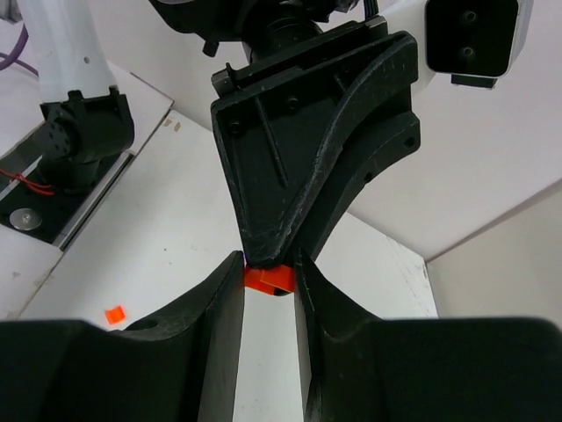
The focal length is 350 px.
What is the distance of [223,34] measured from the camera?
24.3cm

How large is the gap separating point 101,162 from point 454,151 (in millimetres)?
644

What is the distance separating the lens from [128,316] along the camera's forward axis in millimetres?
403

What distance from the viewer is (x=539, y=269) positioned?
663mm

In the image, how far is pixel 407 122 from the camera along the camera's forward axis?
189 mm

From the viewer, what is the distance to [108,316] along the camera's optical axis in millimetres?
390

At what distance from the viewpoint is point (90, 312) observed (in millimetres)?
383

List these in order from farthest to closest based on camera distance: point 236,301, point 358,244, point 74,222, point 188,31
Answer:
point 358,244, point 74,222, point 188,31, point 236,301

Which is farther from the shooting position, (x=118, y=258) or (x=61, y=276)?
(x=118, y=258)

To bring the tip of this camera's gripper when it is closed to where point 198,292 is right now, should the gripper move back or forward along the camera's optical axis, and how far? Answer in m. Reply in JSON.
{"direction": "back", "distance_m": 0.052}

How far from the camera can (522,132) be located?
653mm

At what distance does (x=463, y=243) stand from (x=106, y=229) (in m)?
0.785

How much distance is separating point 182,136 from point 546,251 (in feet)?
2.417

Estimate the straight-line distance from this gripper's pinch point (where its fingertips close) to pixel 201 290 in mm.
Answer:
54

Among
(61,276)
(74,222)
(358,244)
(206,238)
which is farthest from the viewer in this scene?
(358,244)

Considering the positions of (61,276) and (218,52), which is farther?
(218,52)

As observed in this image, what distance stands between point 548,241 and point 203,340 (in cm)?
81.2

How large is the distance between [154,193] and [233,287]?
464 millimetres

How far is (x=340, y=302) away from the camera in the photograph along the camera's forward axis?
0.289 ft

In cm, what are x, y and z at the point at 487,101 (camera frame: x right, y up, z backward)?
(37.1, 20.2, -62.1)

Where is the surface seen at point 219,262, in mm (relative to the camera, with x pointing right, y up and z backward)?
(-95, -74, -525)

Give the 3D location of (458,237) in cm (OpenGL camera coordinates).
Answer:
(43.4, -6.0, -85.1)

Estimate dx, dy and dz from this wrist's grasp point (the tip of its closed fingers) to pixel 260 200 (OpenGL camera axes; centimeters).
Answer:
(-0.5, 2.5, -0.1)

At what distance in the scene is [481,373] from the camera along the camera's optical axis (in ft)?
0.100

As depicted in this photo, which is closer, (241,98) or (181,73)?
(241,98)

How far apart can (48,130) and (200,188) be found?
0.842ft

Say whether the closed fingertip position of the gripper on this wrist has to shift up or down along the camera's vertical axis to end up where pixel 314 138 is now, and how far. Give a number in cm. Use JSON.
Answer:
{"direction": "up", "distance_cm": 5.4}
